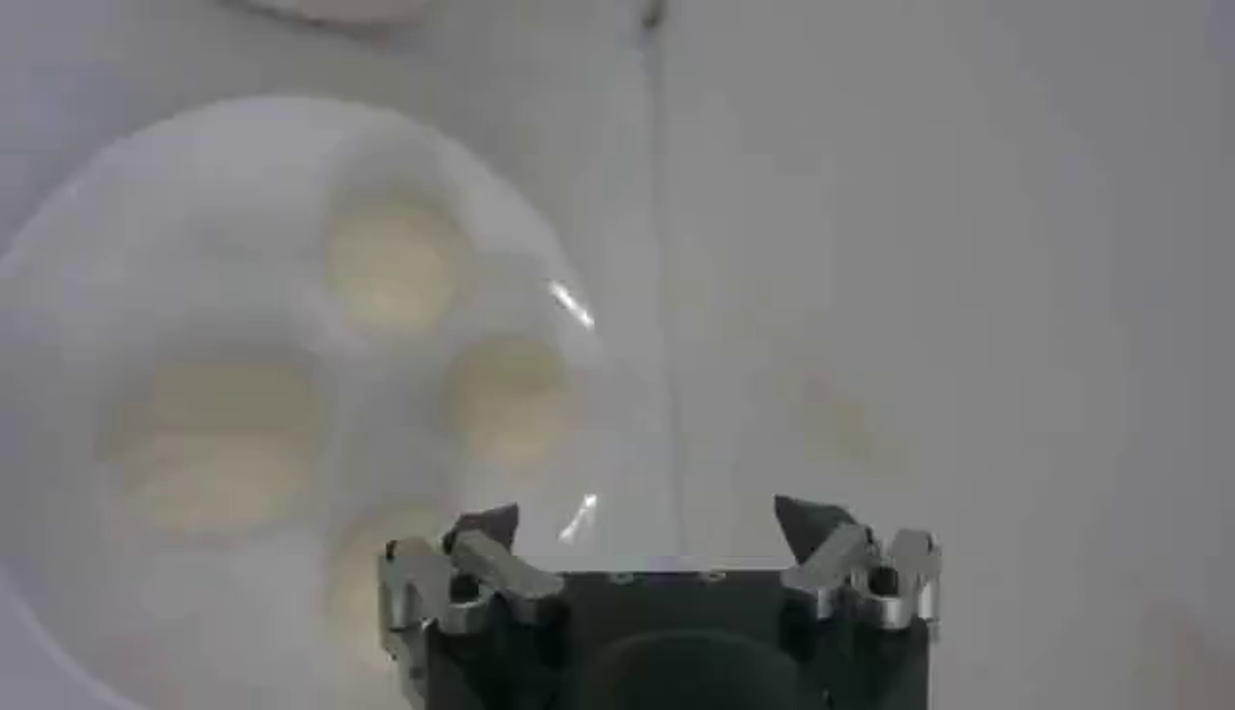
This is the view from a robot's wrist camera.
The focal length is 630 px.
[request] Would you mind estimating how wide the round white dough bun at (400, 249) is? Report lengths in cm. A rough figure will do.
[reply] 8 centimetres
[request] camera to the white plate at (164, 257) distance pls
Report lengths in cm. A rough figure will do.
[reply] 27 centimetres
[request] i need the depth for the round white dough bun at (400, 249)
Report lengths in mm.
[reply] 354 millimetres
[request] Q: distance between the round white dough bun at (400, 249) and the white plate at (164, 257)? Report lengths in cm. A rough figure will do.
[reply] 11 centimetres
